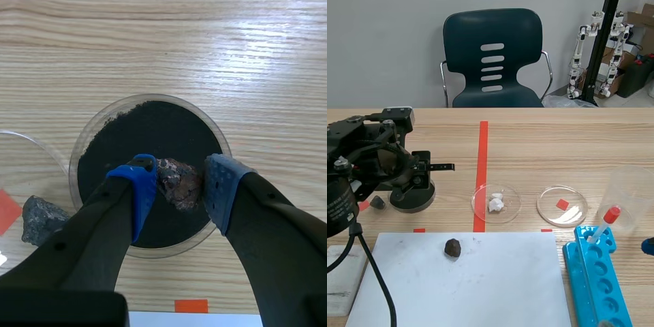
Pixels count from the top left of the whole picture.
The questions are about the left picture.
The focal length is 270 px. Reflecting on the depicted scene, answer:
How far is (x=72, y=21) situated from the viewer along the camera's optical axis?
0.524 ft

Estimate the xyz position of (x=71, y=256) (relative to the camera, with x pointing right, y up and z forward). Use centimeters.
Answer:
(-2.5, -2.5, 7.2)

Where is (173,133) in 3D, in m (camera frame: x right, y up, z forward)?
(0.006, 0.018, 0.160)

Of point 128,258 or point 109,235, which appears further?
point 128,258

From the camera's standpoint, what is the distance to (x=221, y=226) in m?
0.131

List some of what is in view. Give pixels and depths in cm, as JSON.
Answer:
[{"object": "grey stone", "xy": [41, 219], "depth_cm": 14.1}]

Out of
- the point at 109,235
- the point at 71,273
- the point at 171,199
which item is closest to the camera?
the point at 71,273

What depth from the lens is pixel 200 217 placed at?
0.521 ft

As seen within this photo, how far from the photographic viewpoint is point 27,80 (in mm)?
160

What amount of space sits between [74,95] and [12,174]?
0.061 metres

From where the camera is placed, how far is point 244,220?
11.3cm

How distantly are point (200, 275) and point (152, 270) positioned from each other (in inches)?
1.16

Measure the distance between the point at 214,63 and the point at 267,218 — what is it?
104mm

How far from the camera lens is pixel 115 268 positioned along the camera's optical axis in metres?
0.106

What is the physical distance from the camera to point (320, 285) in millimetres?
72

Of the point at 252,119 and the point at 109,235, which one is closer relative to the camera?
the point at 109,235

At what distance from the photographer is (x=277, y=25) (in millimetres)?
162

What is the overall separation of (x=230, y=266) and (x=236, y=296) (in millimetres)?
19
